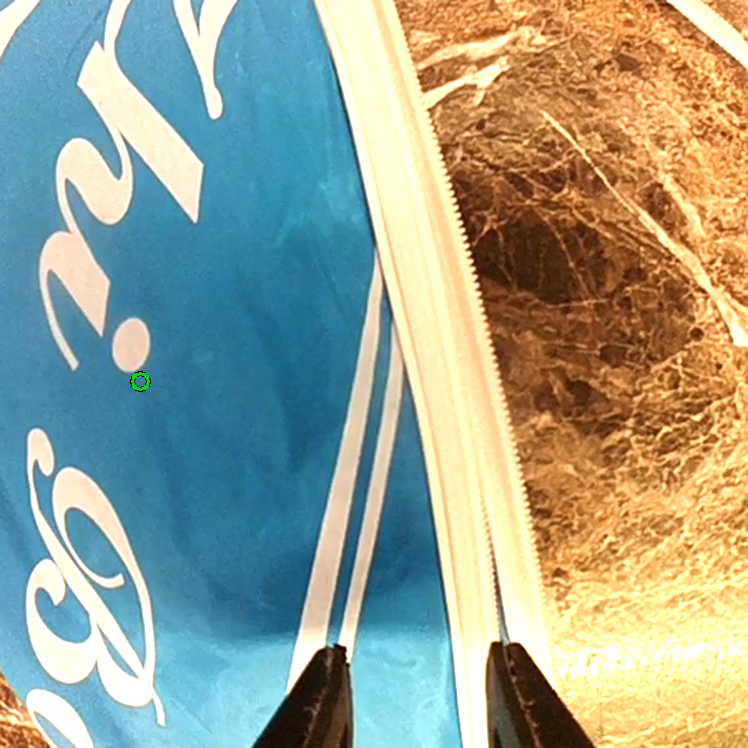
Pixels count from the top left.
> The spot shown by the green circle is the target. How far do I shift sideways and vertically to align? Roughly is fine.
6 cm to the left, 3 cm up
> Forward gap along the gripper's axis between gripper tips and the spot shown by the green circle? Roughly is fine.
5 cm
